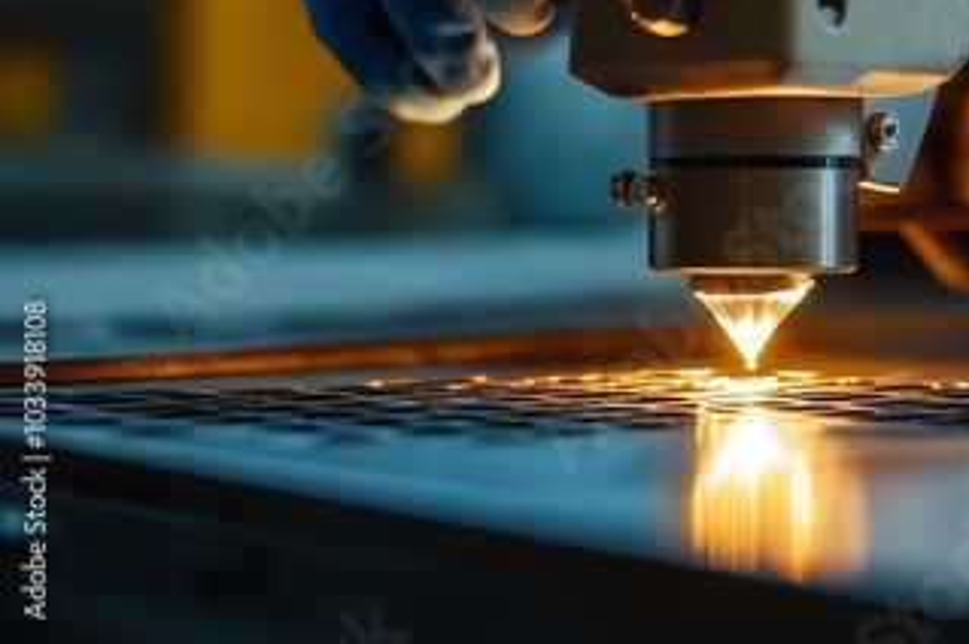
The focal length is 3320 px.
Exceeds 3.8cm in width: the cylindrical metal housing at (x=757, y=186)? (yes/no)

yes

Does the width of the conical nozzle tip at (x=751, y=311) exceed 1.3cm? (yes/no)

yes

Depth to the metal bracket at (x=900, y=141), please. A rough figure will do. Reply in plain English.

The metal bracket at (x=900, y=141) sits about 106cm away.

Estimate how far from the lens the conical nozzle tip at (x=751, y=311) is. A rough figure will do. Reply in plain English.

It's about 106cm away.

